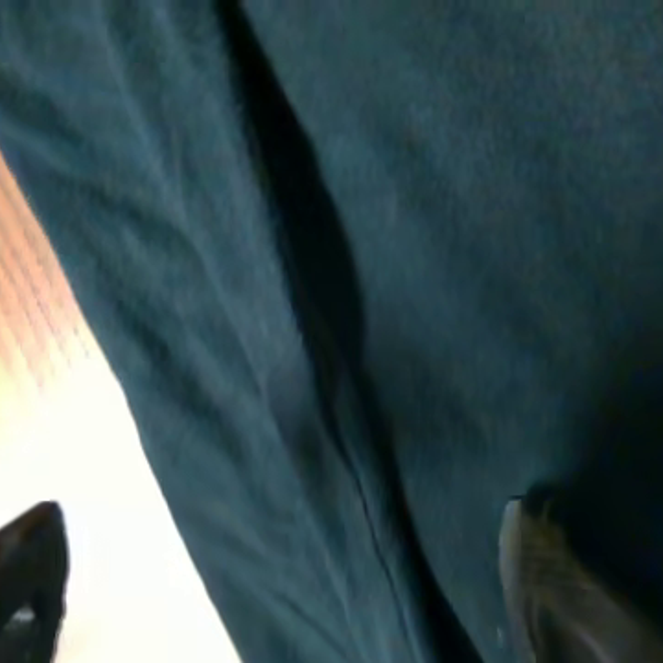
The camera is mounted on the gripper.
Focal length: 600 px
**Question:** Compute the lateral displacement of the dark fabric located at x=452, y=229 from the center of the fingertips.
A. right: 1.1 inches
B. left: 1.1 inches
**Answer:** A

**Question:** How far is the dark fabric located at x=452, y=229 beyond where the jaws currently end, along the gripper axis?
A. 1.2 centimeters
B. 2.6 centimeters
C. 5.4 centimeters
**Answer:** B

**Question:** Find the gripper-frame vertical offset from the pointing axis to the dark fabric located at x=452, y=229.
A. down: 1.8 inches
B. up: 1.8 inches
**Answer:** B

